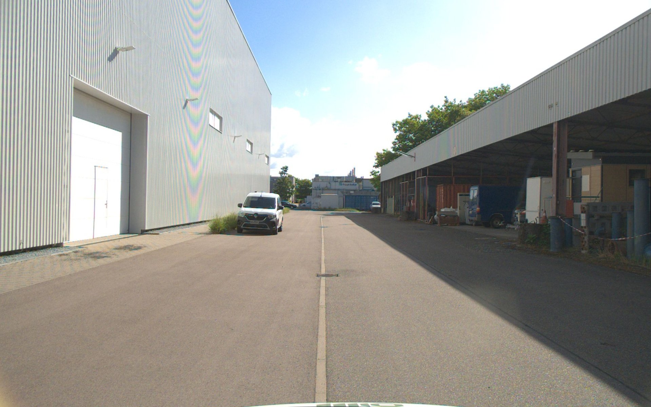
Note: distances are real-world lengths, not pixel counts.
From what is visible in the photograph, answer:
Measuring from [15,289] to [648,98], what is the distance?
21320 mm

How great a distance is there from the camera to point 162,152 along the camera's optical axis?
908 inches

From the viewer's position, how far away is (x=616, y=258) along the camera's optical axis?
13.6 m

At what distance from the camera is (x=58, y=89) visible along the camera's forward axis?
13.9m

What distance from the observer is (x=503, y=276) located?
11.0 meters

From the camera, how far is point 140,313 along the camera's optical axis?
7294 mm

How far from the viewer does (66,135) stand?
14460mm

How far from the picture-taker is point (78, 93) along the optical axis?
16563mm

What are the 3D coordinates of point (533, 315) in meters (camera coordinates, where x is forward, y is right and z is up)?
(7.29, 2.70, -1.47)

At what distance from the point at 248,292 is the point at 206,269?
300 cm

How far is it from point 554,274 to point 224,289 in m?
6.60

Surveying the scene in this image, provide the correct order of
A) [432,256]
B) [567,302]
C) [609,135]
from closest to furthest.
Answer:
[567,302] → [432,256] → [609,135]

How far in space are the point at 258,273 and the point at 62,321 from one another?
553cm

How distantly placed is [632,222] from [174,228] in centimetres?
1840

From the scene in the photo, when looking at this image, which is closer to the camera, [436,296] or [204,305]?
[204,305]

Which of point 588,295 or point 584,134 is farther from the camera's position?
point 584,134

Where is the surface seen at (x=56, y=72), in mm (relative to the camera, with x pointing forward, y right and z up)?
(13803, -6927, 3069)

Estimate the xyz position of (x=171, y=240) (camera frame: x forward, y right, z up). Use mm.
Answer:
(18829, -5468, -1338)

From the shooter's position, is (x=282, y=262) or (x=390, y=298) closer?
(x=390, y=298)

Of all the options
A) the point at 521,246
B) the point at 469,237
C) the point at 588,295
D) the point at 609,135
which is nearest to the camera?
the point at 588,295

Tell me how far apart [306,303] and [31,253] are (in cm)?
803

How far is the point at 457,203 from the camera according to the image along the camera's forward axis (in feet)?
124

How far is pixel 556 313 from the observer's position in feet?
24.3
